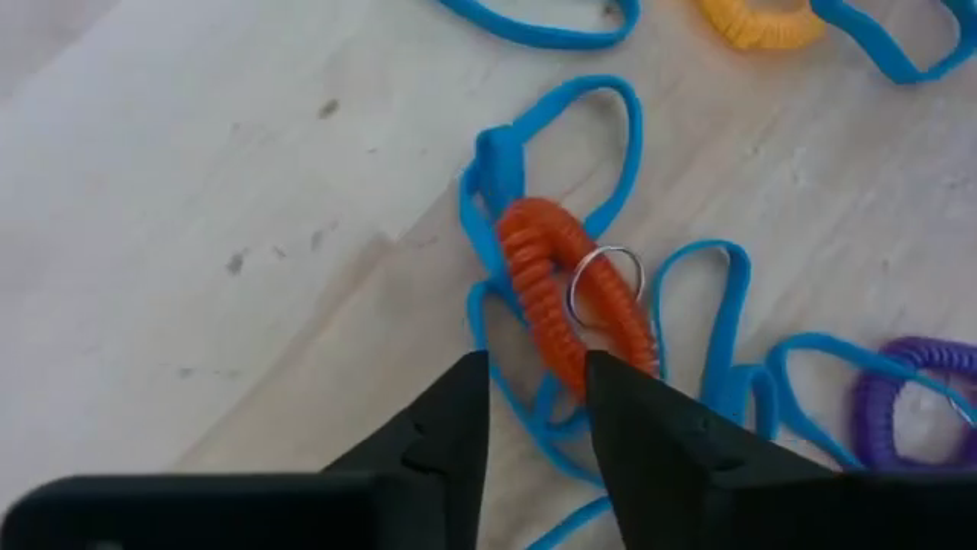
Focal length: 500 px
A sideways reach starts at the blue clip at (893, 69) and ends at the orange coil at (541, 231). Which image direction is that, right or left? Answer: Left.
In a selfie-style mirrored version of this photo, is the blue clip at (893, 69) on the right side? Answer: No.
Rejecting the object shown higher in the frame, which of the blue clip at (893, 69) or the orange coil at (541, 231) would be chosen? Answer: The orange coil.
